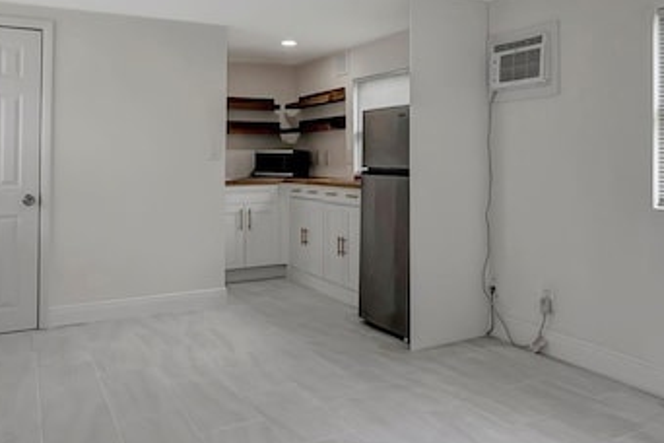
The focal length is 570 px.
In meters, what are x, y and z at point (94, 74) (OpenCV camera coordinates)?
(-1.76, -1.09, 4.08)

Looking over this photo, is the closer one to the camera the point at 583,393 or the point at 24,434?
the point at 24,434

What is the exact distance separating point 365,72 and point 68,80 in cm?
260

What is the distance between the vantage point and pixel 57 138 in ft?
13.1

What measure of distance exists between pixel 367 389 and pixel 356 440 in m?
0.57

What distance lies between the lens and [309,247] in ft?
17.7

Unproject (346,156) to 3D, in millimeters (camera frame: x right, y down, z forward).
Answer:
(141, -679, 5785)

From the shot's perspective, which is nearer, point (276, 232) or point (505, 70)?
point (505, 70)

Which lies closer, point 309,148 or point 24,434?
point 24,434

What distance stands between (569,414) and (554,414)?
7 centimetres

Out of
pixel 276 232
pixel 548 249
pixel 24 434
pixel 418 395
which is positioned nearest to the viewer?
pixel 24 434

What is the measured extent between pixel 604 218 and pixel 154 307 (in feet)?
10.5

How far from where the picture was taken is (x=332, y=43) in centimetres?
523

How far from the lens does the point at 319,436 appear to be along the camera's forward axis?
262 cm

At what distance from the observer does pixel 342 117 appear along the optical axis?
5771 millimetres

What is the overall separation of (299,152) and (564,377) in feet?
12.1

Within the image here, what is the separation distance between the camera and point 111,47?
412cm

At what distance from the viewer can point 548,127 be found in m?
3.54

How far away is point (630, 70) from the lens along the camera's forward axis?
3058 millimetres

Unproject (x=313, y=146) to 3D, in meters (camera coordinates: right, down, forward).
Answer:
(-0.21, -0.86, 6.40)

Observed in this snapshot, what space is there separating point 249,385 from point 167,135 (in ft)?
7.06

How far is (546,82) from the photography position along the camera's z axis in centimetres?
351

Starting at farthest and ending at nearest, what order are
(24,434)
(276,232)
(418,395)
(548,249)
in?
(276,232), (548,249), (418,395), (24,434)
